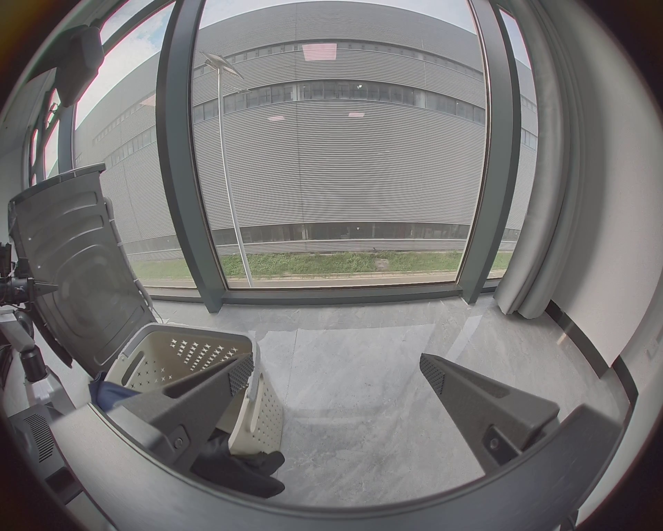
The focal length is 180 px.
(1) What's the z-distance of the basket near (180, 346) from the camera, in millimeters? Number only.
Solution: 376
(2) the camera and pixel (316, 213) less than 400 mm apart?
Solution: No
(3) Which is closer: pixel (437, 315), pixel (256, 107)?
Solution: pixel (256, 107)
